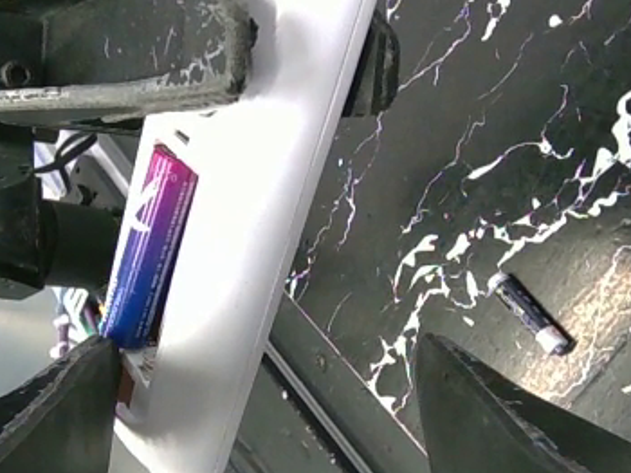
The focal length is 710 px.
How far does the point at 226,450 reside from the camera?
0.455ft

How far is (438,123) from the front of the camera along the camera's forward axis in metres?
0.363

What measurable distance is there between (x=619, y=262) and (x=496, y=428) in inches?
8.71

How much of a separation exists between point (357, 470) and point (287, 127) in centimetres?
29.3

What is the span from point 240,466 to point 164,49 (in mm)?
352

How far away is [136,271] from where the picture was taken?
5.28 inches

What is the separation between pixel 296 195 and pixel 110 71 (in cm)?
4.3

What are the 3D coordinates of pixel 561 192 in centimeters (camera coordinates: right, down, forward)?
(10.7, -1.9, 31.4)

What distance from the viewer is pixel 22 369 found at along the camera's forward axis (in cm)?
62.8

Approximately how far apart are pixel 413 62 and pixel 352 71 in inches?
10.96

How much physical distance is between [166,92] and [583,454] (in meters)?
0.078

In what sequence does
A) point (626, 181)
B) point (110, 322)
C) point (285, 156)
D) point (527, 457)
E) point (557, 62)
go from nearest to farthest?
1. point (527, 457)
2. point (285, 156)
3. point (110, 322)
4. point (626, 181)
5. point (557, 62)

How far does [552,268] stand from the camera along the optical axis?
1.024 ft

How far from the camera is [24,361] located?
2.063 feet

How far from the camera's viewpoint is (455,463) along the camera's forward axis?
0.118 metres

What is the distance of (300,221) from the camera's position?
4.77 inches

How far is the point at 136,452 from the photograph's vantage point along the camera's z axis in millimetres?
147

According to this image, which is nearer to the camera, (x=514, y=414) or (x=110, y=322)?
(x=514, y=414)

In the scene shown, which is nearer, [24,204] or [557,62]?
[557,62]

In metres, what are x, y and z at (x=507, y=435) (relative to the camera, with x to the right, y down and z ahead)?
(0.025, 0.026, 0.092)

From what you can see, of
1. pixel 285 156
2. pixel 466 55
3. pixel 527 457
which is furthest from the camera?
pixel 466 55

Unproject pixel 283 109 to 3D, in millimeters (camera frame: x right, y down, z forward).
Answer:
(-5, -20, 112)

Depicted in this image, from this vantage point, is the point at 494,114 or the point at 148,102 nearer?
the point at 148,102
